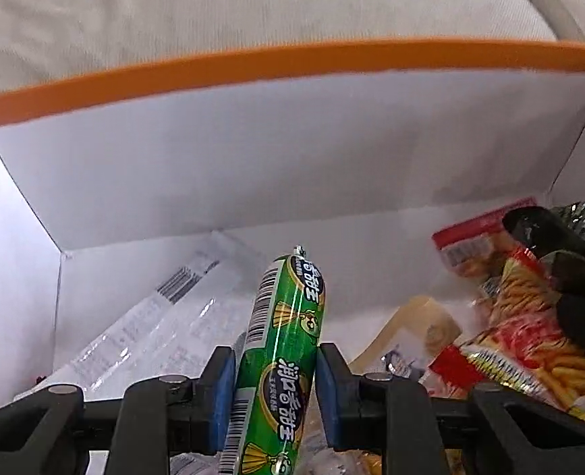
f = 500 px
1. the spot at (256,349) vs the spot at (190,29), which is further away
The spot at (190,29)
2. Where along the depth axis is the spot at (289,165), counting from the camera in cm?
23 cm
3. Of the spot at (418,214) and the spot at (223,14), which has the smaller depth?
The spot at (418,214)
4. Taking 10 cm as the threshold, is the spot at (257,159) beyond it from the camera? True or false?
True
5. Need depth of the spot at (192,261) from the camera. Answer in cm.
24 cm
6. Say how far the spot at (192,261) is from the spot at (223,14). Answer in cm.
24 cm
